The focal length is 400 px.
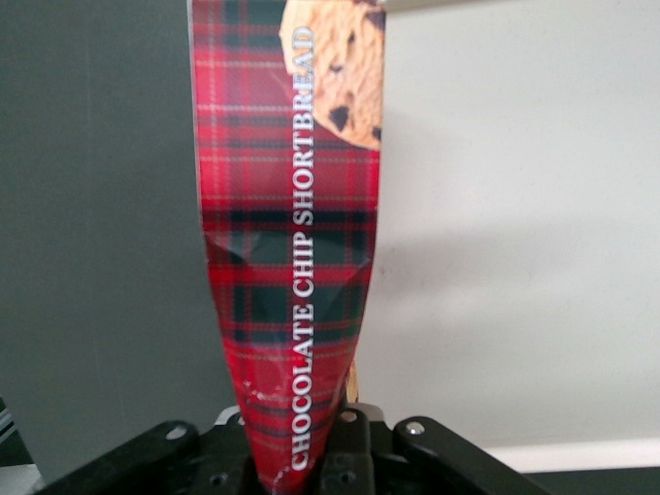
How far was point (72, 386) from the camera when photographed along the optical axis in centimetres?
25.1

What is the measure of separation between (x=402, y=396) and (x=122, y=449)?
174mm

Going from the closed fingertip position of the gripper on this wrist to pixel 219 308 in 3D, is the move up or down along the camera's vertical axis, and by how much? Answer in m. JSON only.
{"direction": "up", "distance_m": 0.041}

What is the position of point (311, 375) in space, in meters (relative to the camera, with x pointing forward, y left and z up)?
(0.080, 0.004, -0.025)

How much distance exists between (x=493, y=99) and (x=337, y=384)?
0.162 metres

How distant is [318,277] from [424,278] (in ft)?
0.498

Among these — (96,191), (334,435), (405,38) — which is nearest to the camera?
(334,435)

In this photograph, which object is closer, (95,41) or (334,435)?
(334,435)

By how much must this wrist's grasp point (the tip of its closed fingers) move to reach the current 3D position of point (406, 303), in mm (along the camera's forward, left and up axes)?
(60, -53, 24)

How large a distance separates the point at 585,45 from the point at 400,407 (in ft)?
0.698

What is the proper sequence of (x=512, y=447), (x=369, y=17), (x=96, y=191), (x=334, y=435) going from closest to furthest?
(x=369, y=17), (x=334, y=435), (x=96, y=191), (x=512, y=447)

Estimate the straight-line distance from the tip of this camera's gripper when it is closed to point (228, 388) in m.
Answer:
0.101

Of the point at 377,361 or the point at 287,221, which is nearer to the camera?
the point at 287,221

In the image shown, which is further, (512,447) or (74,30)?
(512,447)

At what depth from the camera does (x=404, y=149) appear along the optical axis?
0.646 ft

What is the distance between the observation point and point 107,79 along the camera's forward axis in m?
0.194

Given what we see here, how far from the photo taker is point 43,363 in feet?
0.812

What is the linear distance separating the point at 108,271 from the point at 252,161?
0.193 metres

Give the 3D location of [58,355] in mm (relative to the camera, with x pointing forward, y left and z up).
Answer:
(245, 169, -63)

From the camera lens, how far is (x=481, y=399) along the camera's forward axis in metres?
0.241

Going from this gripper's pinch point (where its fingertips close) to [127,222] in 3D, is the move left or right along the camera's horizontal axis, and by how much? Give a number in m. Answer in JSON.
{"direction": "left", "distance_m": 0.099}

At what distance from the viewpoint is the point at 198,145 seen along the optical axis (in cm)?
7.0

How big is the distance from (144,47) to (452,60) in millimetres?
145

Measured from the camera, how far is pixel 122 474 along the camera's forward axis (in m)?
0.092

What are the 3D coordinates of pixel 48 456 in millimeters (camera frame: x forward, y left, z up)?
(271, 193, -139)

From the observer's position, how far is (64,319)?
0.237 m

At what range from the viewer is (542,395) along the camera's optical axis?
0.238m
